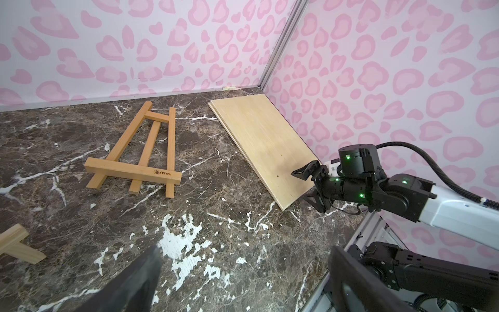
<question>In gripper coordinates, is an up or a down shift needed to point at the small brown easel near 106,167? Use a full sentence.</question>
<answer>To aim directly at the small brown easel near 106,167, the end effector must shift, in its own frame, down.</answer>
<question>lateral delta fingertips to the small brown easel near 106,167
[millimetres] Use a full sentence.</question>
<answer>The off-center distance of the small brown easel near 106,167 from the gripper centerline is 292 mm to the left.</answer>
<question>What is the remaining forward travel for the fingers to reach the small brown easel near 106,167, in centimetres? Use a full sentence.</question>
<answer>Only counting the approach direction, the small brown easel near 106,167 is forward of the fingertip plane by 25.9 cm.</answer>
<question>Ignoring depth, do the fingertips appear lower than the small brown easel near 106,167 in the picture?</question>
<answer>Yes.</answer>
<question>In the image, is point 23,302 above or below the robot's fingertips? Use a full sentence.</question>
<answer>In the image, point 23,302 is below the robot's fingertips.</answer>
